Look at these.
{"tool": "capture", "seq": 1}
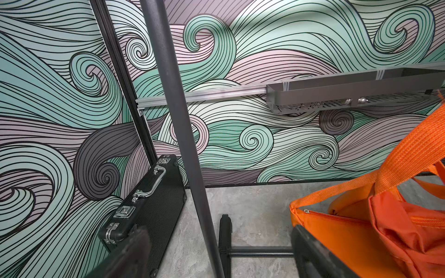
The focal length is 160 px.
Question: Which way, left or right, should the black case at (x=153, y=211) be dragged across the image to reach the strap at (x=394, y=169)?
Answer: right

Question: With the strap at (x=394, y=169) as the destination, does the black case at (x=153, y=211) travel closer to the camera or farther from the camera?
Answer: closer

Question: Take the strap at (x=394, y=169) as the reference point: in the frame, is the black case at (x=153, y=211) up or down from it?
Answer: down

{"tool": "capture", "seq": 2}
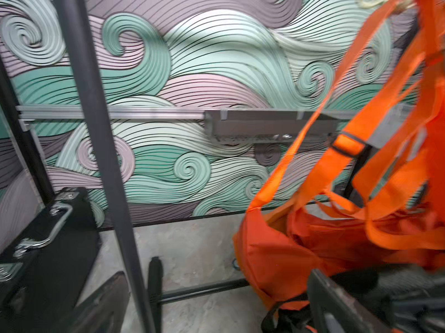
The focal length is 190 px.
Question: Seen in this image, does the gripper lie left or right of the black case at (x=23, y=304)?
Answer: right

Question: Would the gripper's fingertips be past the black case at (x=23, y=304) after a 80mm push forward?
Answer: No.

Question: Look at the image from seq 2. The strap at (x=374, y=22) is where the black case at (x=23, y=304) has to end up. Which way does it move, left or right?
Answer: right

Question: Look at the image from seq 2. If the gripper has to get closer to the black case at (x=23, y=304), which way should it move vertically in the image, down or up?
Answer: down

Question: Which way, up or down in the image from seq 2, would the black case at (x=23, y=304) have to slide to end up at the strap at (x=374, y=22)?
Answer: up

